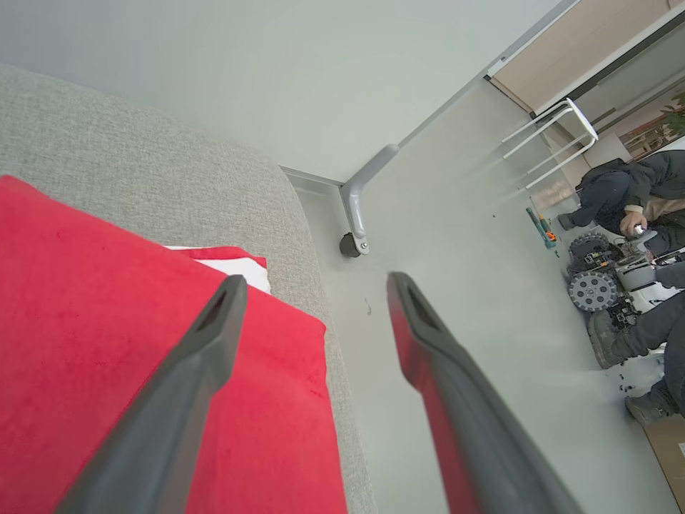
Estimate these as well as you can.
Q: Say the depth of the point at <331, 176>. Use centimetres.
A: ~88.2 cm
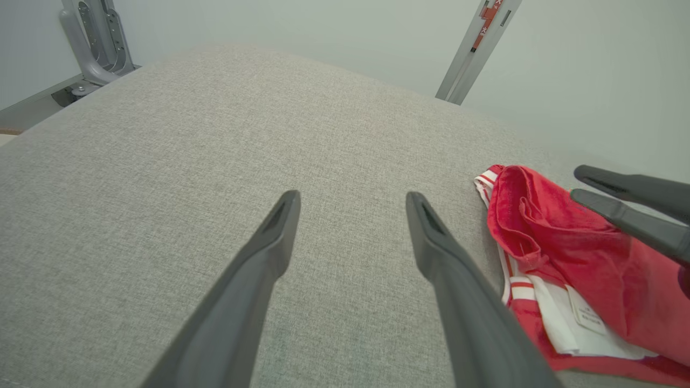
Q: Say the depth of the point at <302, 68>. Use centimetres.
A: ~40.3 cm
